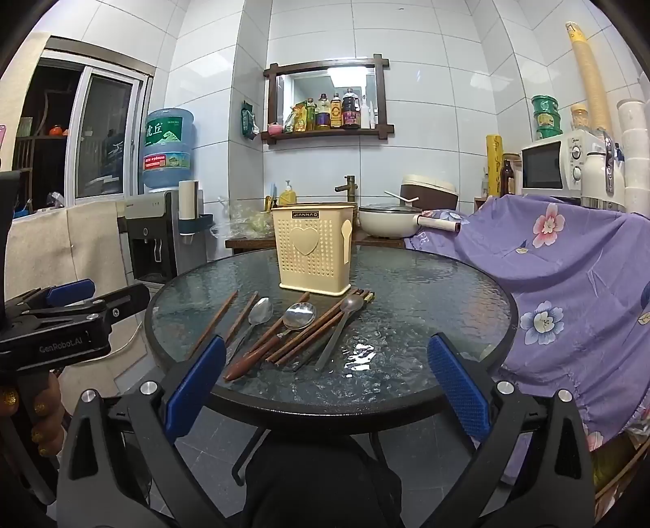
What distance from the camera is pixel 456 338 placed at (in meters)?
0.287

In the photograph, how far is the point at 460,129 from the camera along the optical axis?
3.879 feet

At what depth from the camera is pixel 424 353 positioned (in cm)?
26.5

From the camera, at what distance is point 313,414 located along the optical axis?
18.1 cm

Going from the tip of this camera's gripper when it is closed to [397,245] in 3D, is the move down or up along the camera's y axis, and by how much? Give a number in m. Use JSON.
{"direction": "up", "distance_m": 0.102}

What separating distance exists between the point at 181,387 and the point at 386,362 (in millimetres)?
232

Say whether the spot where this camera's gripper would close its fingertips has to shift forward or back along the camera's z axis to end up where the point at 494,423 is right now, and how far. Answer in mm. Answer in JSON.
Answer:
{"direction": "back", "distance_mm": 80}

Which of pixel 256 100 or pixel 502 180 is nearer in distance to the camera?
pixel 502 180

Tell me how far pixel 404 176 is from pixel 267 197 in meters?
0.799

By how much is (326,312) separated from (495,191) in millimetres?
1222

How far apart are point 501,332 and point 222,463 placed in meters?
0.989

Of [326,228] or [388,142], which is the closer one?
[326,228]

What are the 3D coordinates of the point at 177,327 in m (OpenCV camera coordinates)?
(-0.223, 0.100, 0.322)

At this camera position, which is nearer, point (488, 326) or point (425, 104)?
point (488, 326)

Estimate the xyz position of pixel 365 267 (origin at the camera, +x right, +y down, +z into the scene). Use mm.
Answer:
(103, 13, 637)

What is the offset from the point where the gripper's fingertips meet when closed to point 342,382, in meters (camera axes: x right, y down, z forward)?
(0.016, 0.083, 0.098)

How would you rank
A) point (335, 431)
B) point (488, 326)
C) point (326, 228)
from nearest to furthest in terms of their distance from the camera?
point (335, 431) < point (488, 326) < point (326, 228)

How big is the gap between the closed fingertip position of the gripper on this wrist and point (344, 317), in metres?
0.228

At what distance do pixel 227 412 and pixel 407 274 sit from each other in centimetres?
48.6

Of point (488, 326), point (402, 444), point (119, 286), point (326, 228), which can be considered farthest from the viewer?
point (119, 286)

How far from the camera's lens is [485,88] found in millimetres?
1053

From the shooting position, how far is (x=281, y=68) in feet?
4.021

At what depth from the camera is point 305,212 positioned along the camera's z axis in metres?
0.427

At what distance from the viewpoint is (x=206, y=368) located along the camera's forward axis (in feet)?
0.276

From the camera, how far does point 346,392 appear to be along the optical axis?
0.699 feet

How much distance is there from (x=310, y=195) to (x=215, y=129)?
0.678 meters

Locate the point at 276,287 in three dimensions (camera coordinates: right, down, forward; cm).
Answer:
(-9.9, 5.1, 50.4)
